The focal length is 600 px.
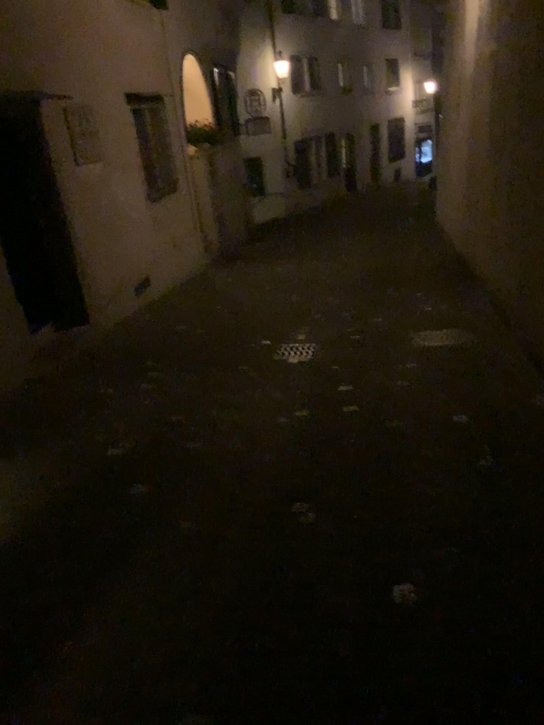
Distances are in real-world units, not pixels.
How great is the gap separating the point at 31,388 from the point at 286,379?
2.07 meters

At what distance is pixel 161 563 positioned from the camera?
2479 mm

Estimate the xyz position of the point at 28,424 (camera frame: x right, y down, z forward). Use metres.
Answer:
(-1.63, 0.47, 4.03)

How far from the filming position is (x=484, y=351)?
448cm

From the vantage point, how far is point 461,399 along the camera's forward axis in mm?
3781

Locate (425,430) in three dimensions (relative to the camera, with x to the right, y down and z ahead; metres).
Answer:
(0.87, 0.43, 3.38)

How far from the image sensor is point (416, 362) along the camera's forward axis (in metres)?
4.48

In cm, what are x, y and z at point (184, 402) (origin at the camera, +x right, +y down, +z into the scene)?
(-62, 34, 428)

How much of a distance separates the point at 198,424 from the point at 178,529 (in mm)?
1213

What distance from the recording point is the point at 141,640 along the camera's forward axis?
2.06 m

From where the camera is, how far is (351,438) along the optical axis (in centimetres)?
345

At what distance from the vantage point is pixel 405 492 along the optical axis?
9.09 feet

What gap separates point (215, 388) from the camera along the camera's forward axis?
4.53m

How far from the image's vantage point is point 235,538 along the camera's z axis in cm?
261
